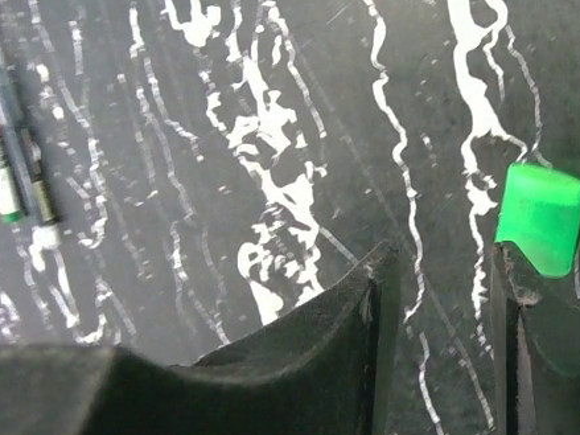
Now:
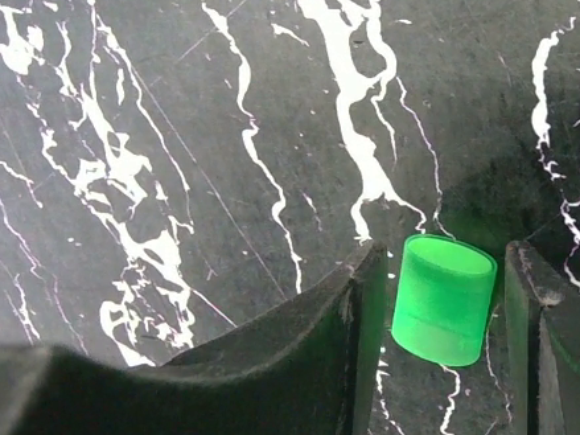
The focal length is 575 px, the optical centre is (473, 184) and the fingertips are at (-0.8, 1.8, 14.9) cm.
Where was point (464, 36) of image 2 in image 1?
out of view
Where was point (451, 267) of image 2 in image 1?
[548, 186]
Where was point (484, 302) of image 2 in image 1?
[576, 218]
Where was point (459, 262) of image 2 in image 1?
[553, 186]
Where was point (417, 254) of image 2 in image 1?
[517, 182]
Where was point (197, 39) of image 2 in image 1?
[343, 6]
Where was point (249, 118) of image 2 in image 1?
[380, 70]
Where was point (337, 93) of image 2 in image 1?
[455, 43]
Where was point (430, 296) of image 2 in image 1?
[529, 212]
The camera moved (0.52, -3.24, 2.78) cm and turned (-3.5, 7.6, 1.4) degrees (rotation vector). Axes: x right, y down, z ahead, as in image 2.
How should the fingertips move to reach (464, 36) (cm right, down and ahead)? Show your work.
Same point in image 1: out of view, so can't triangulate
Depth ≈ 13.7 cm
Right of the camera = (x - centre x) · depth / focal length = (464 - 473) · 13.7 / 575 = -0.2 cm
Down from the camera = (y - centre y) · depth / focal length = (36 - 184) · 13.7 / 575 = -3.5 cm
From the fingertips = (right, down, depth) - fingertips = (-0.2, -3.5, 13.7) - (-0.8, 1.8, 14.9) = (0.6, -5.3, -1.2) cm
Would the fingertips close on that exact spot? no
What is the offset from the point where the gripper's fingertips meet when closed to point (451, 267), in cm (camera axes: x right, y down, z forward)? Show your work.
Same point in image 1: (548, 186)
Lens distortion: small
Without the rotation = (548, 186) rotated by (3.5, -7.6, -1.4) degrees = (471, 150)
Parallax in y = 150 - 267 = -117 px
Pixels from centre = 150 - 184 = -34 px
Depth = (focal length · move down - pixels from centre · move ahead) / parallax = (575 · (-3.24) - (-34) · 2.78) / (-117) = (-1863 - (-94.52)) / (-117) = -1768.48 / (-117) = 15.1 cm
Right of the camera = (x - centre x) · depth / focal length = (451 - 473) · 15.1 / 575 = -0.6 cm
Down from the camera = (y - centre y) · depth / focal length = (267 - 184) · 15.1 / 575 = 2.2 cm
From the fingertips = (right, down, depth) - fingertips = (-0.6, 2.2, 15.1) - (-0.8, 1.8, 14.9) = (0.2, 0.4, 0.2) cm
Would the fingertips close on that exact spot? yes
